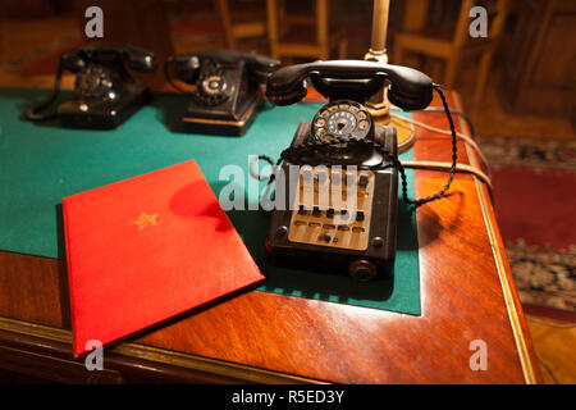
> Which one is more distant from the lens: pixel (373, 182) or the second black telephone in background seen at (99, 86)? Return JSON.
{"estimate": "second black telephone in background seen at (99, 86)"}
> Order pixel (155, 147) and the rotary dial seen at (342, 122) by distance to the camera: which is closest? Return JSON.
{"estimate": "rotary dial seen at (342, 122)"}
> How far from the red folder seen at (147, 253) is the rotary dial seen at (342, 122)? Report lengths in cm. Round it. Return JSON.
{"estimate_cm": 31}
